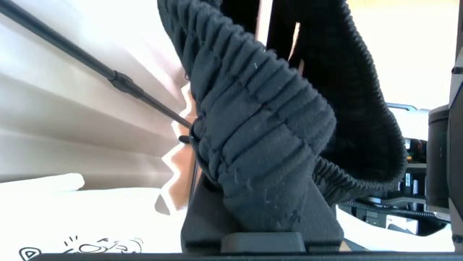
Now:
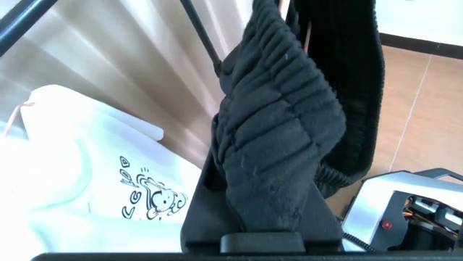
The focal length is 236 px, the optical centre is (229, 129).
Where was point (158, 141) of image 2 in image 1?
[80, 189]
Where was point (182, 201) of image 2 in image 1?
[136, 250]
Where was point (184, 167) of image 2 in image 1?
[129, 199]
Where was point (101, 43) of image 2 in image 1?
out of view
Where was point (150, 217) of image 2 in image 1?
out of view
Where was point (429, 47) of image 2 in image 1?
out of view
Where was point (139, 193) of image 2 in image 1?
out of view
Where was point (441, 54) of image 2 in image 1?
out of view
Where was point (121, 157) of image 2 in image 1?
[21, 252]
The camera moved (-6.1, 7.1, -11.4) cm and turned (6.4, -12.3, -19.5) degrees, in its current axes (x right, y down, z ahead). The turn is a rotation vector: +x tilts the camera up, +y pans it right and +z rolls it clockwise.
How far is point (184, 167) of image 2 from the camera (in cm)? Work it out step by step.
Same point in image 1: (129, 199)
Lens distortion: small
With the camera's turn undone = (129, 199) rotated by (-6.4, 12.3, 19.5) degrees = (161, 194)
Disparity in y = 194 − 167 = 27 px
Pixels from centre = 194 − 129 = 65 px
Depth = (focal length × move down − pixels from centre × move ahead) / disparity = (236 × 7.1 − 65 × (-11.4)) / 27 = (1675.6 − (-741)) / 27 = 2416.6 / 27 = 89.5 cm
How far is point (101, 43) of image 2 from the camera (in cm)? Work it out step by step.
Same point in image 1: out of view, so can't triangulate
Depth by eye ≈ 60.5 cm
